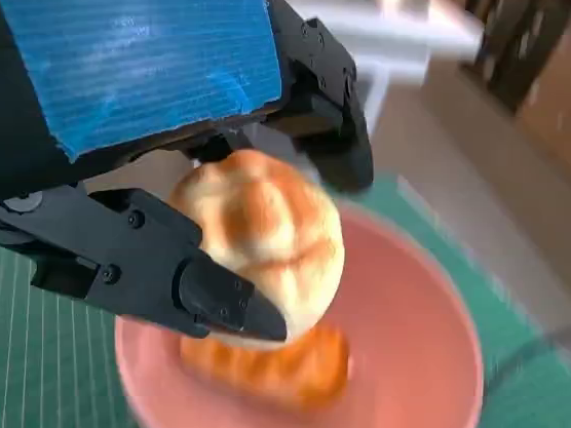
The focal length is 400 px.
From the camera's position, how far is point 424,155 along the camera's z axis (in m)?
2.151

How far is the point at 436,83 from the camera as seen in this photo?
117.21 inches

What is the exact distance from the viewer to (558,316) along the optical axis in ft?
4.740

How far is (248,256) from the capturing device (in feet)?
0.438

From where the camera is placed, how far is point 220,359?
0.662 feet

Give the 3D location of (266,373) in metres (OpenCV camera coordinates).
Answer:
(-0.010, 0.080, 0.202)

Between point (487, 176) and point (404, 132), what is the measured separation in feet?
1.669

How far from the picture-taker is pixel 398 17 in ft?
3.261

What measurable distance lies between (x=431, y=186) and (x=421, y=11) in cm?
103.1

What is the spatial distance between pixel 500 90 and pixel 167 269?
3.225 m

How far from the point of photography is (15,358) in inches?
10.52

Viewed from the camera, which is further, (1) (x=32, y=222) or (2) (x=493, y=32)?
(2) (x=493, y=32)

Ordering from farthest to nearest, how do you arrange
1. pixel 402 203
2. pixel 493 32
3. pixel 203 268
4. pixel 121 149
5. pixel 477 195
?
pixel 493 32 → pixel 477 195 → pixel 402 203 → pixel 203 268 → pixel 121 149

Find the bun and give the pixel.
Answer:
[262, 240]

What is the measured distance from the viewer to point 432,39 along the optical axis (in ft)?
3.354

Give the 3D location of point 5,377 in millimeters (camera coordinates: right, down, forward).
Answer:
(-179, 105, 257)

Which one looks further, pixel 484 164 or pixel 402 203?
pixel 484 164
